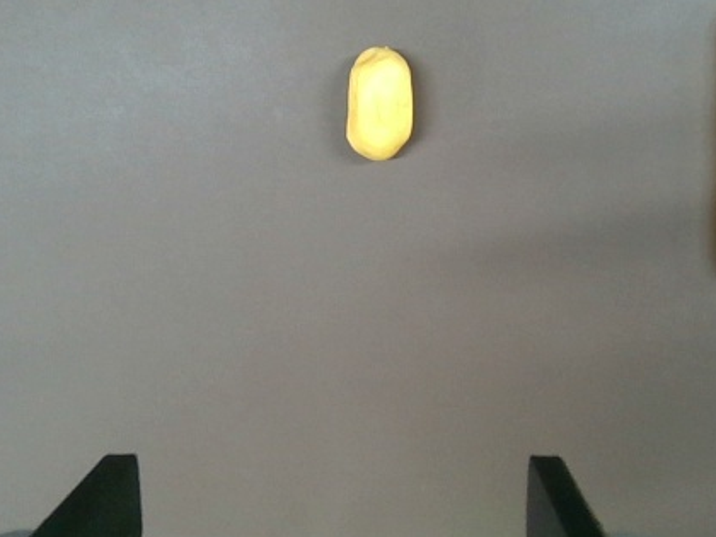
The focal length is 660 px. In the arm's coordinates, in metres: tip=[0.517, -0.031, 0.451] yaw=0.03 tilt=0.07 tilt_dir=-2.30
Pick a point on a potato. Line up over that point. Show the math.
Potato: at (384, 104)
Going straight down, the gripper lands at: (388, 250)
Error right in the image ≈ 0.001 m
Error up in the image ≈ 0.126 m
Image right, in the arm's axes = (cos(yaw), sin(yaw)) = (cos(0.03), sin(0.03)) = (1.000, 0.030)
Image up, in the arm's axes = (-sin(yaw), cos(yaw)) = (-0.030, 1.000)
Move = error right · image right + error up · image up = 0.001 · (1.000, 0.030) + 0.126 · (-0.030, 1.000) = (-0.003, 0.126) m
New position = tip + move = (0.517, -0.031) + (-0.003, 0.126) = (0.514, 0.095) m
Distance to move = √((-0.003)² + 0.126²) = 0.126 m
Lined up before the move (within 0.02 m)? 0.126 ≥ 0.02, so no
